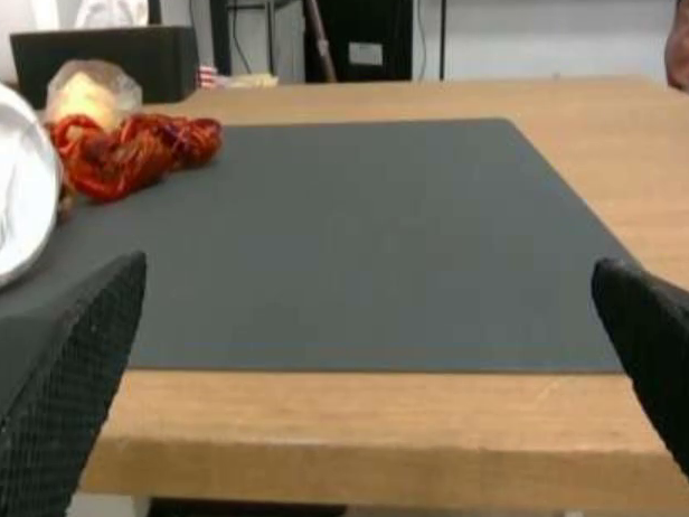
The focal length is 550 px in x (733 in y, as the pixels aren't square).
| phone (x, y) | not in view |
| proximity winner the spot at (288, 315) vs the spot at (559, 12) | the spot at (288, 315) |
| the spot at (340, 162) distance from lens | 0.46 m |
